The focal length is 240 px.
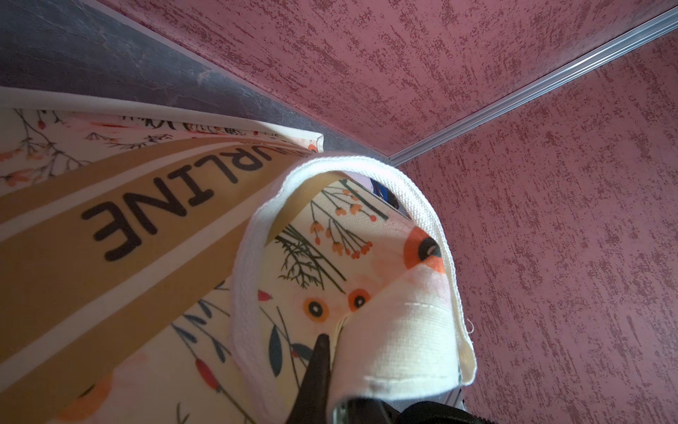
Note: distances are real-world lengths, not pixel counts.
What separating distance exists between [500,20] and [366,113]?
31.2 cm

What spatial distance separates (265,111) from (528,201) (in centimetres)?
76.2

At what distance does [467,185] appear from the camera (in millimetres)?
802

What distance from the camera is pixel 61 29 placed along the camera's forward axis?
25.1cm

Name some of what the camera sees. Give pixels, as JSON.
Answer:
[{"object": "white handle", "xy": [249, 265]}]

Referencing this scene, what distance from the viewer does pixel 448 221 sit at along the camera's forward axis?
832 millimetres

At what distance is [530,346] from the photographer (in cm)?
68.4

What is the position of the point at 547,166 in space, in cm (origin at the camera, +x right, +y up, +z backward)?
(60.5, 11.8, -68.0)

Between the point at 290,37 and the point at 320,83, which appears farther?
the point at 320,83

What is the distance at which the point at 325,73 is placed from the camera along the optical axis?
483mm

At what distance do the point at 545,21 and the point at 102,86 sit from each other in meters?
0.75

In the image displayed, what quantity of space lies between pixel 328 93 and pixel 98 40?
0.37 metres

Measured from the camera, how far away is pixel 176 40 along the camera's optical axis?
36.6 centimetres

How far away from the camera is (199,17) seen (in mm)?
342

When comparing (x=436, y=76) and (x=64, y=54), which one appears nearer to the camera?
(x=64, y=54)

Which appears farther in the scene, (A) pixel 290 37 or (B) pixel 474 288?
(B) pixel 474 288

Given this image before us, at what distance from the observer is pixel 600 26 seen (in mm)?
534

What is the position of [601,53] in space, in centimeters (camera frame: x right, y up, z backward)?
(67.7, 37.5, -60.6)
